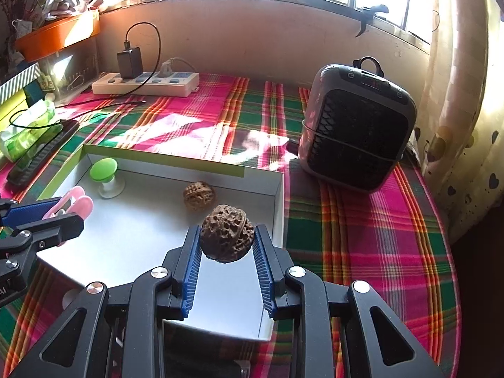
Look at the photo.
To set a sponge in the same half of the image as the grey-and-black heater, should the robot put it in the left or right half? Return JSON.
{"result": "right"}
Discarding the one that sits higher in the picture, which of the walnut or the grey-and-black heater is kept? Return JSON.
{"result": "the walnut"}
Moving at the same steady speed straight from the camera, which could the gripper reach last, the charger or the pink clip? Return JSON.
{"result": "the charger"}
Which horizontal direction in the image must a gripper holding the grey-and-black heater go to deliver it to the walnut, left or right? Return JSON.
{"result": "left"}
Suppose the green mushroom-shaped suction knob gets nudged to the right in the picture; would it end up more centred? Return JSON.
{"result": "yes"}
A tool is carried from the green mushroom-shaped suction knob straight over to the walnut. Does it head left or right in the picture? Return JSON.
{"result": "right"}
